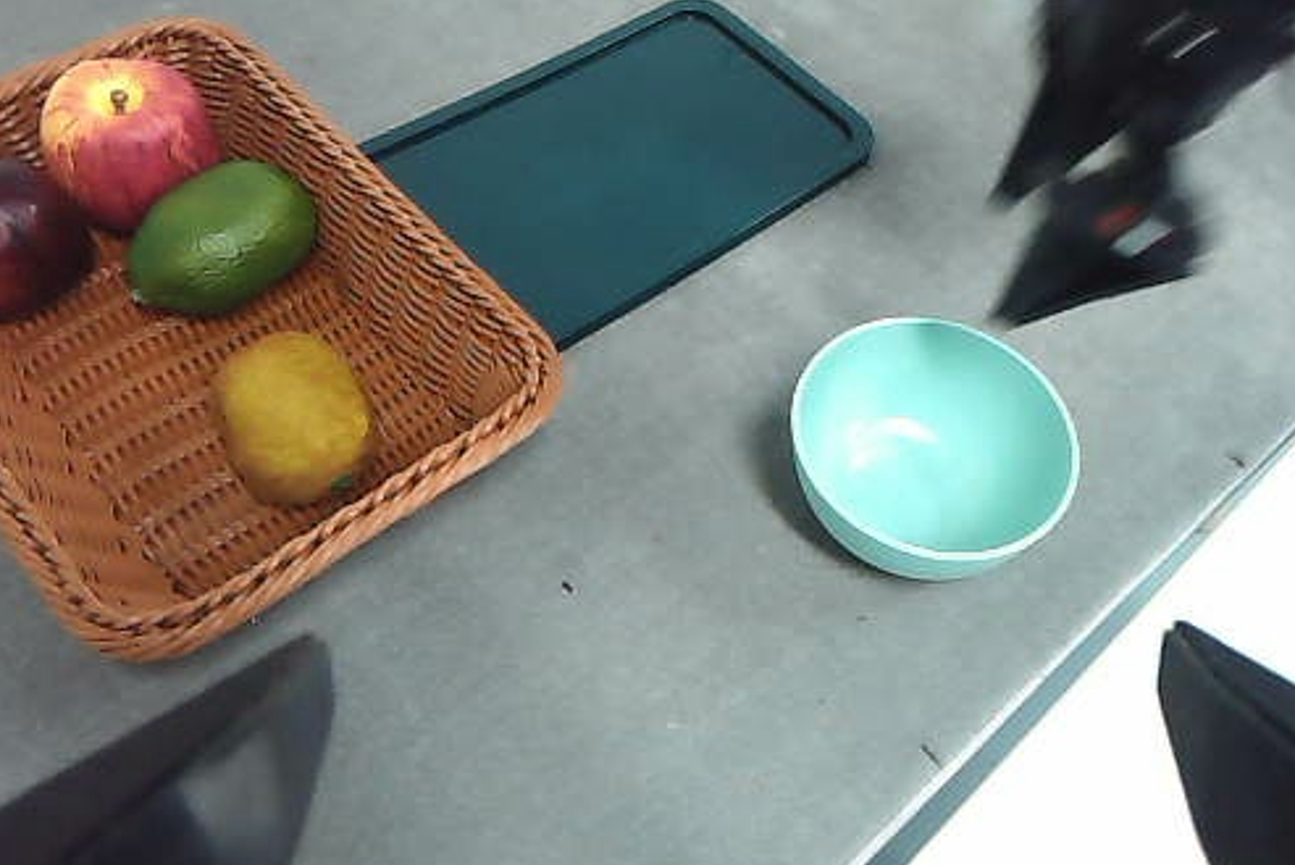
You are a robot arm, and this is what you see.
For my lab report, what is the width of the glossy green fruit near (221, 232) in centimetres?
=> 5.6 centimeters
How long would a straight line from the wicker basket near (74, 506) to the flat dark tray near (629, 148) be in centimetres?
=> 31.8 centimeters
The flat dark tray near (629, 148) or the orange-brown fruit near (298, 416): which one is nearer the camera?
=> the orange-brown fruit
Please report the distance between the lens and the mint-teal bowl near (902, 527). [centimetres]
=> 52.4 centimeters
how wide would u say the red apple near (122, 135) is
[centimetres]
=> 7.1 centimeters
